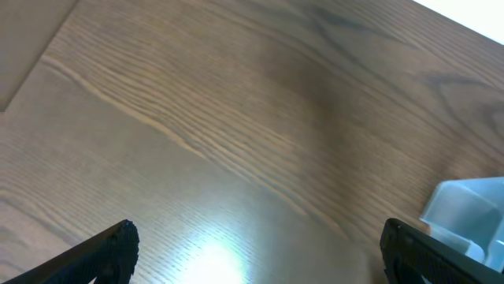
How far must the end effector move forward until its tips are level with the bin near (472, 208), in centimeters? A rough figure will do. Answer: 19 centimeters
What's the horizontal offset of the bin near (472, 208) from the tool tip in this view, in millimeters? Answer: Right 290 millimeters
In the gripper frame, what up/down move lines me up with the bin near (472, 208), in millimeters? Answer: Down 153 millimeters
